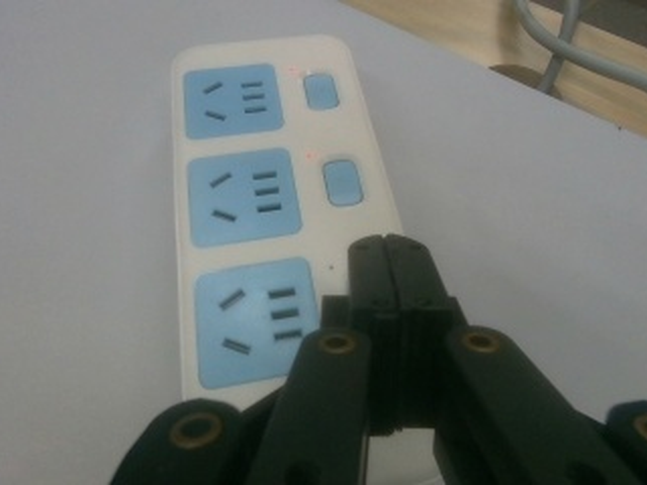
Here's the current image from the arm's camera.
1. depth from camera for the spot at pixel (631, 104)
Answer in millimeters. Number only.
238
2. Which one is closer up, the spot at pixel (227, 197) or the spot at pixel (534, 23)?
spot at pixel (227, 197)
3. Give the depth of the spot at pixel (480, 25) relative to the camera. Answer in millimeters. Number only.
261
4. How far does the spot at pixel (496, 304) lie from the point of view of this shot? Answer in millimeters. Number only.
160
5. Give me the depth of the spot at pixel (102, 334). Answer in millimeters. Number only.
154
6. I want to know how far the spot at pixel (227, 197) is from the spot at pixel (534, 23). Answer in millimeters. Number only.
205
